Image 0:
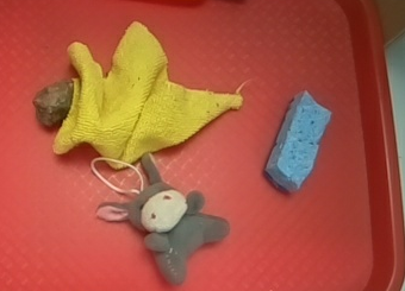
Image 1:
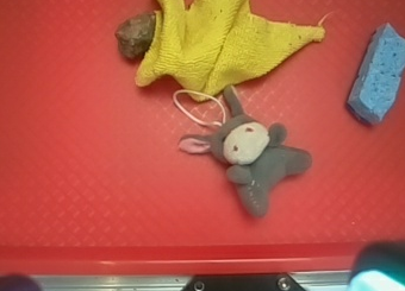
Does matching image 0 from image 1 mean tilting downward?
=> No
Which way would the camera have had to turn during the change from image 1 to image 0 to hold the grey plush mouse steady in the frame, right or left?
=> Left
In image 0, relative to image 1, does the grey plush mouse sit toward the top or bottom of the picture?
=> Bottom
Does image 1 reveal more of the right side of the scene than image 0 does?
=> No
